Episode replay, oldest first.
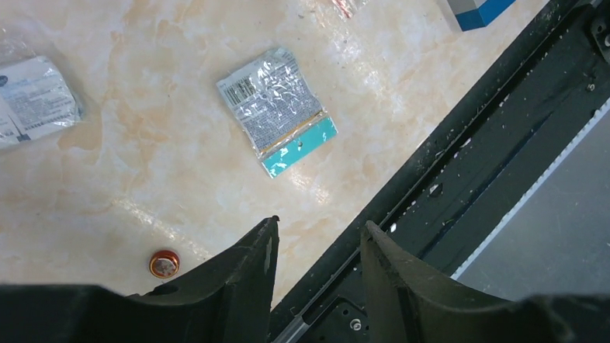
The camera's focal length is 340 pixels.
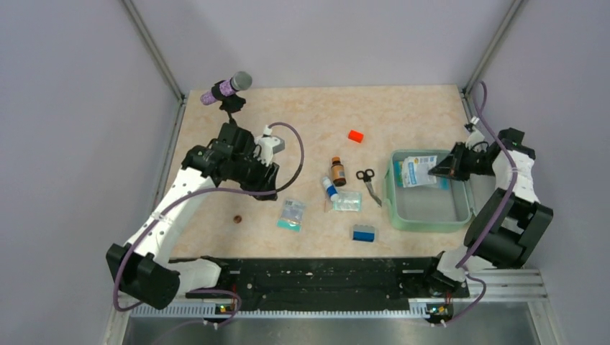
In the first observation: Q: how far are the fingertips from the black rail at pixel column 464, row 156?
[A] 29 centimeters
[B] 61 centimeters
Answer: [A] 29 centimeters
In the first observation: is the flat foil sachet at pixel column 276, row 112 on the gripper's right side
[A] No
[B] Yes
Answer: [A] No
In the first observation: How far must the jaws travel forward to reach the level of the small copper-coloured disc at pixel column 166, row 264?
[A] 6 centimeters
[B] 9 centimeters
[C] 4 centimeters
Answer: [A] 6 centimeters
